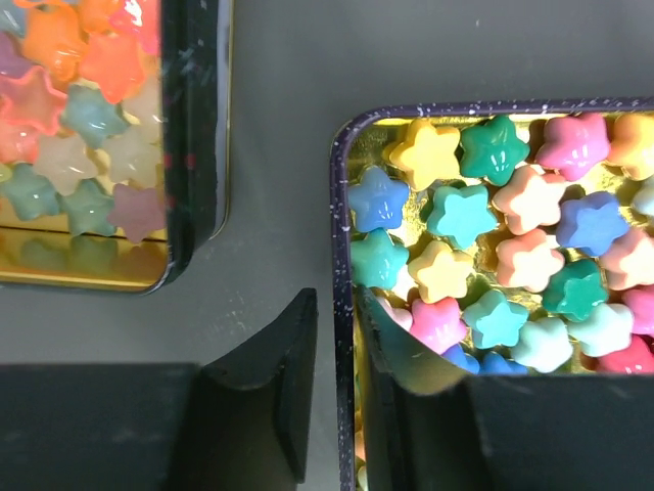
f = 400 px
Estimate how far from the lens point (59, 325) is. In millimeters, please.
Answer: 169
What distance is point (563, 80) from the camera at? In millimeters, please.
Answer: 145
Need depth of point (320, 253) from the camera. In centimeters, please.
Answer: 16.2
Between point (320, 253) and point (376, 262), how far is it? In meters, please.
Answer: 0.027
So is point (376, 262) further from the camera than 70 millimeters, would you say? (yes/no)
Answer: yes
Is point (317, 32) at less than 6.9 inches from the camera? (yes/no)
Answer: yes
